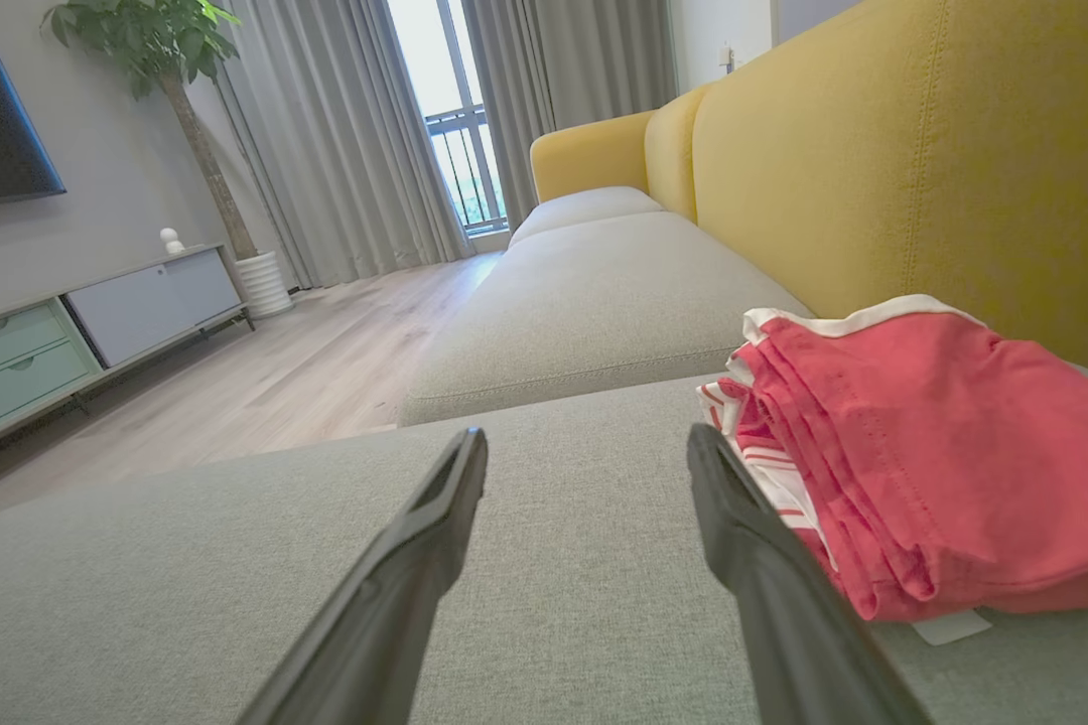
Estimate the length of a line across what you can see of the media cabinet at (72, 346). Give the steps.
Real span ≈ 36.1 cm
Opposite edges: (48, 295), (91, 387)
Span in the image = sqrt((91 - 48)^2 + (387 - 295)^2) = 102 px
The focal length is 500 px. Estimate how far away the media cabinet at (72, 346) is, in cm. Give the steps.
Depth = focal length * real span / span in the image = 500 * 36.1 / 102 = 177.0 cm
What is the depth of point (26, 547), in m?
0.377
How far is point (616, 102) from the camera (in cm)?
317.6
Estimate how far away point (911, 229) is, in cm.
48.3
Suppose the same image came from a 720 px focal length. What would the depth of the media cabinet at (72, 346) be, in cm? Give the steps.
Depth = focal length * real span / span in the image = 720 * 36.1 / 102 = 254.8 cm
